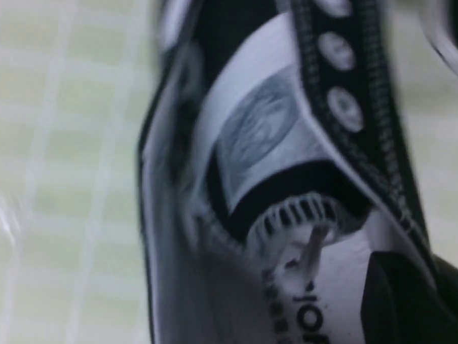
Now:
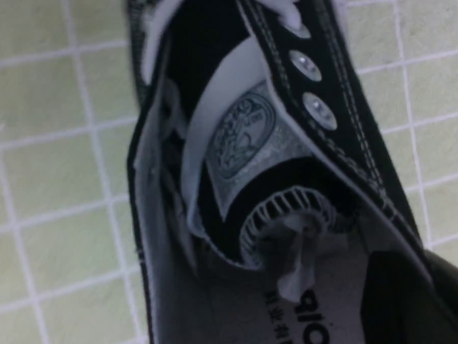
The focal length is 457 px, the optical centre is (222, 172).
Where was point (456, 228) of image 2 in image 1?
out of view
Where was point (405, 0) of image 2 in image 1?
out of view
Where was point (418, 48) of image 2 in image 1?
out of view
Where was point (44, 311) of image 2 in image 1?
out of view
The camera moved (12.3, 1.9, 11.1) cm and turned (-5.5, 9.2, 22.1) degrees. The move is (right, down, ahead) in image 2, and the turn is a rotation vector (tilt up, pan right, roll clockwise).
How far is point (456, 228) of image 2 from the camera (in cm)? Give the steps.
In image 1: out of view, so can't triangulate
Depth ≈ 29.7 cm
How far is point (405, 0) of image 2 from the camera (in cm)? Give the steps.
In image 1: out of view, so can't triangulate
Depth ≈ 28.3 cm
